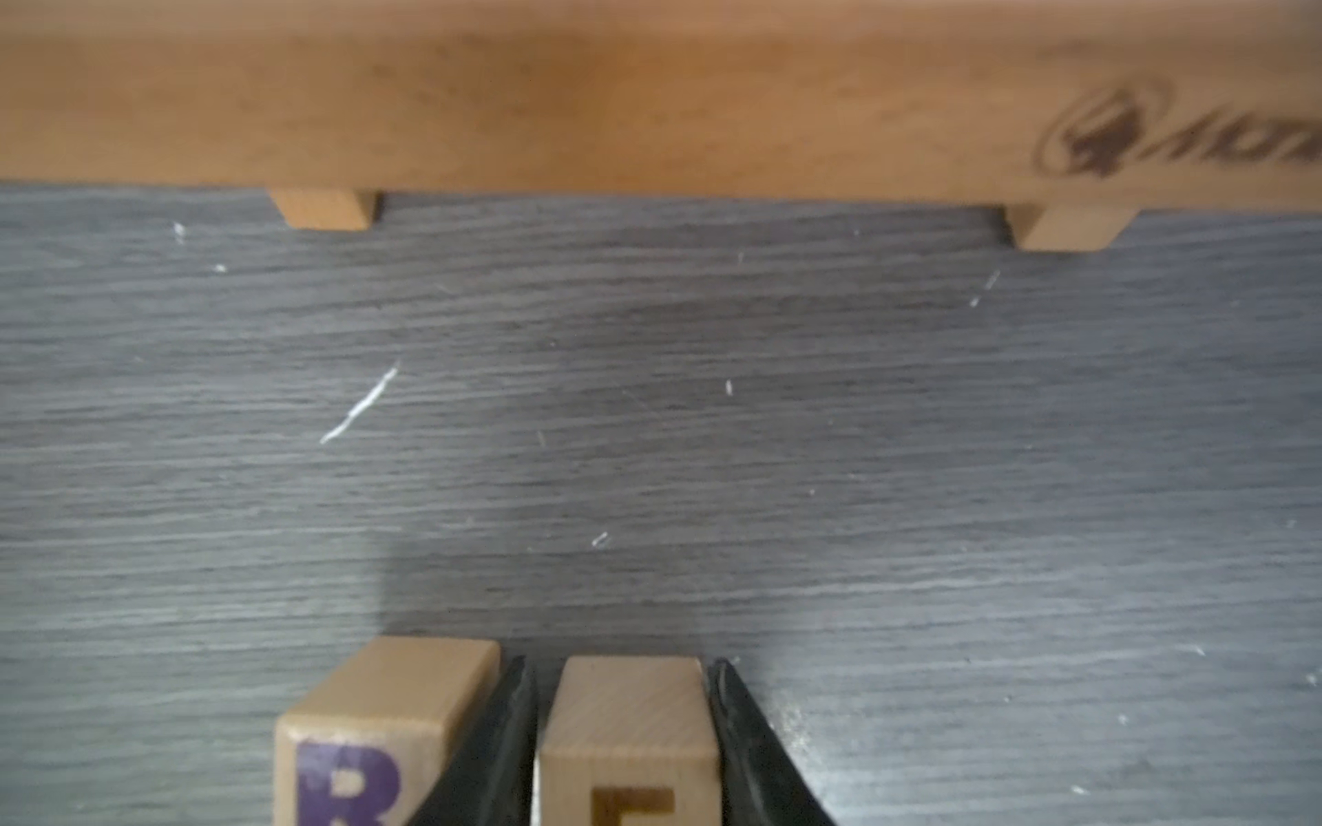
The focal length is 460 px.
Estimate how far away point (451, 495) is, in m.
0.105
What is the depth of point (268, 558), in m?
0.106
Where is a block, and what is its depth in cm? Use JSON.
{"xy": [631, 752], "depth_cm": 7.4}
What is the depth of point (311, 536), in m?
0.106
